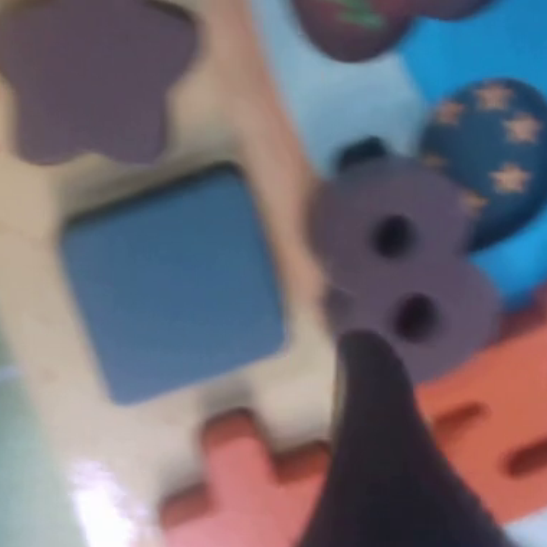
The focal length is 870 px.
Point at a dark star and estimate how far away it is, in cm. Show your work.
Pixel: (89, 55)
Edge pixels: (6, 9), (167, 132)
Span in the image = sqrt((167 - 6)^2 + (132 - 9)^2) = 203 px
Physical span ≈ 3.1 cm
Distance from the camera = focal length * physical span / span in the image = 870 * 3.1 / 203 = 13.3 cm
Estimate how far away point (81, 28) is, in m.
0.133
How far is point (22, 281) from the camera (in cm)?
14.8
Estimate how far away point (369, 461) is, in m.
0.080
